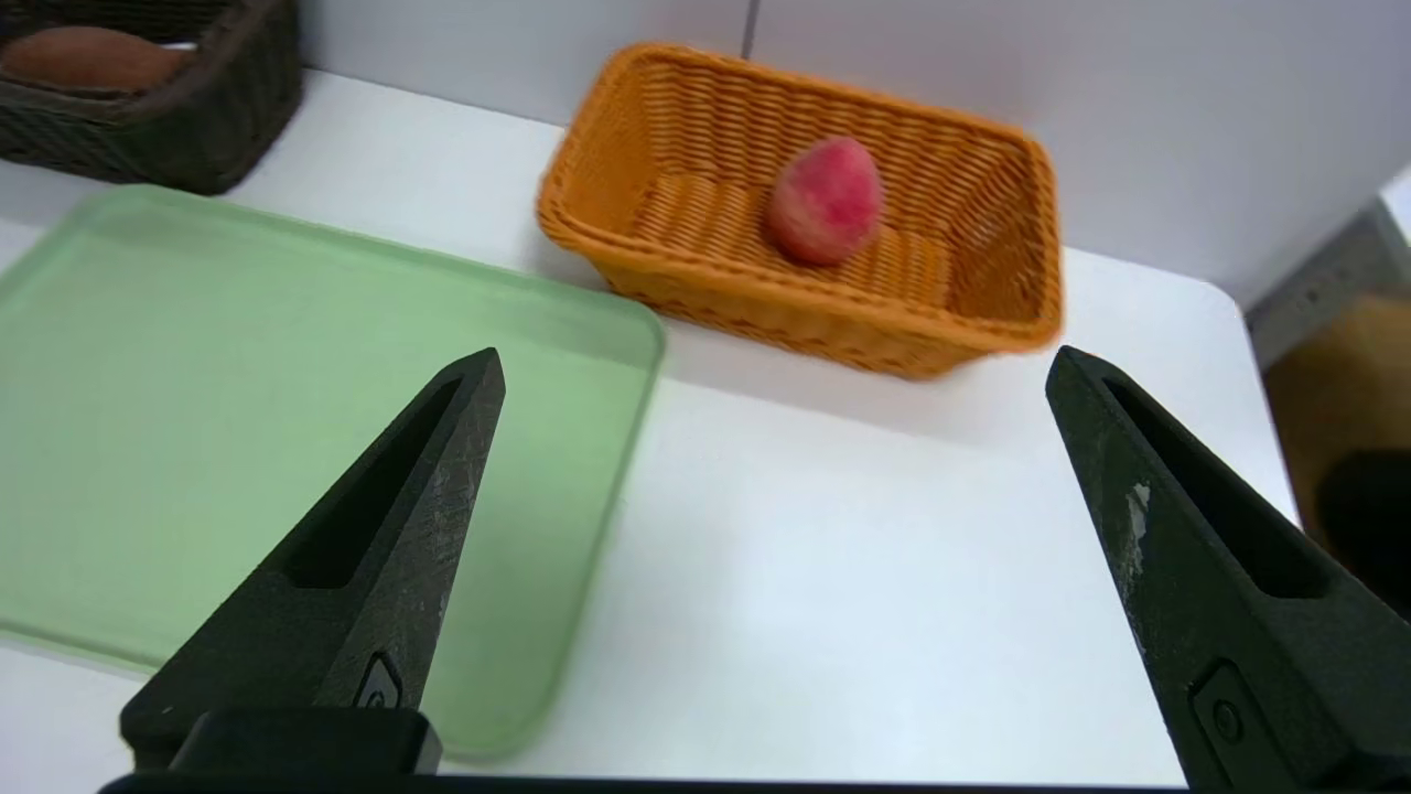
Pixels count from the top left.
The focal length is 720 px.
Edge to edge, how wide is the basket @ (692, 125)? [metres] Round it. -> 0.18 metres
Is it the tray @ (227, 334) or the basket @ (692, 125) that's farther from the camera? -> the basket
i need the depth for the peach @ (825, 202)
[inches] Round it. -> 17 inches
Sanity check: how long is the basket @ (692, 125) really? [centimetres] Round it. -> 29 centimetres
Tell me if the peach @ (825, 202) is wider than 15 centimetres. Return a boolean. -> false
